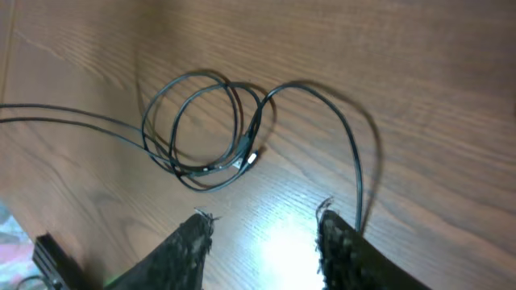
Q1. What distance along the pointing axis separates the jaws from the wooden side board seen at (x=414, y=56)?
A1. About 0.170 m

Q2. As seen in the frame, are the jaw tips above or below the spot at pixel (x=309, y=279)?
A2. Above

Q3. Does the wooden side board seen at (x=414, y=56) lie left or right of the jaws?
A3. Right

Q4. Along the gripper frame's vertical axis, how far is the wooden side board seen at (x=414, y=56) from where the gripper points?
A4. 0.046 m up

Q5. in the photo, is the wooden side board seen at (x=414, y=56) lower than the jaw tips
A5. No

